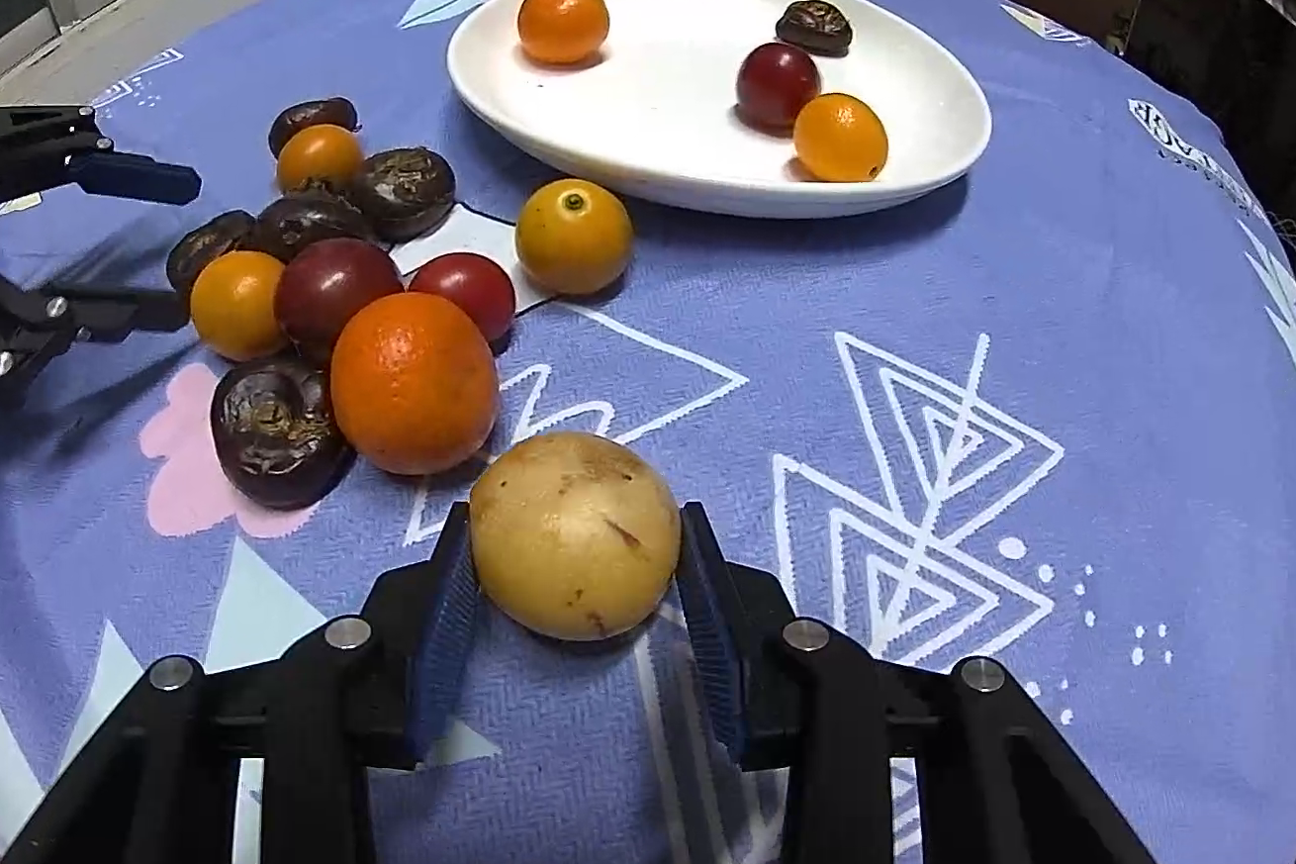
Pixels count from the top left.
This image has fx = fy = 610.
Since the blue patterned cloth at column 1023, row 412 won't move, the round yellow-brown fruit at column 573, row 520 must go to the right in the image to meet it.
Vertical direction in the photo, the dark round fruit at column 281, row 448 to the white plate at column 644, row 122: up.
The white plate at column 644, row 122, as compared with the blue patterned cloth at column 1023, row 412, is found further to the left in the image.
